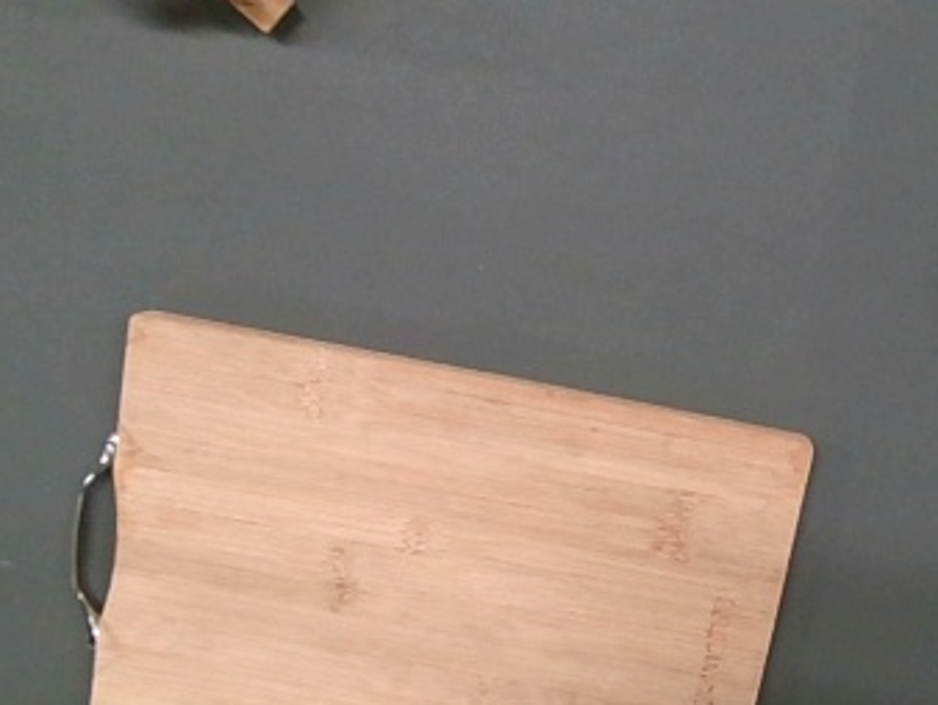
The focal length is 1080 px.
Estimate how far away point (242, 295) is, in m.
0.515
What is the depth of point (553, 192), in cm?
50.5
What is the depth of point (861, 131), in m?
0.498
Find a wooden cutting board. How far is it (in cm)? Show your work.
Location: (453, 600)
Opposite edges: (117, 537), (765, 662)
Size in pixels = √((765 - 117)² + (662 - 537)²) = 660 px
Actual size ≈ 32.6 cm
Depth = focal length × actual size / size in pixels = 1080 × 32.6 / 660 = 53.3 cm
